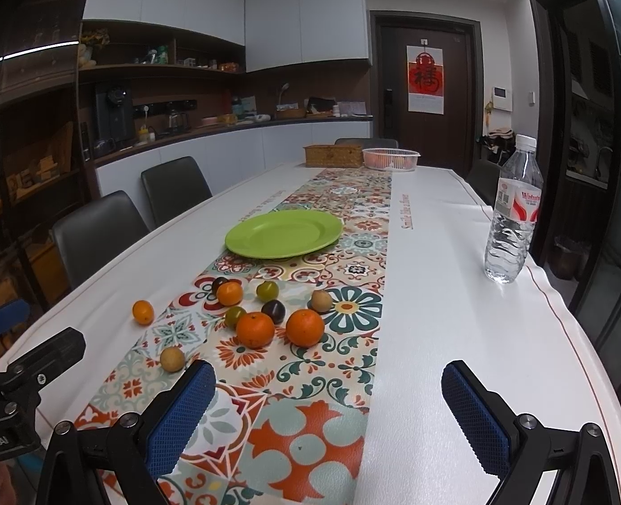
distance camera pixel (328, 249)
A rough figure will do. 47 cm
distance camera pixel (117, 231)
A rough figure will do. 85 cm
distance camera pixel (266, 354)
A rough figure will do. 27 cm
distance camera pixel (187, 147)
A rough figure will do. 136 cm
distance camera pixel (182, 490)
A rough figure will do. 14 cm
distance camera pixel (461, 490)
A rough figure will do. 12 cm
